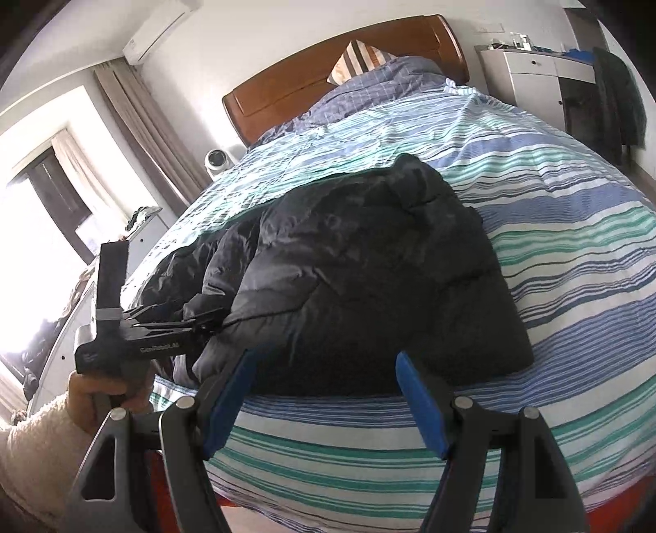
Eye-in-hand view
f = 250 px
From where the picture was taken, pixel (x=229, y=379) is about 8.6 cm away.
The depth of pixel (x=513, y=165) exceeds that of pixel (x=477, y=416) by 22.6 cm.
Seen from the camera, pixel (x=246, y=357) lies at a depth of 10.3 cm.
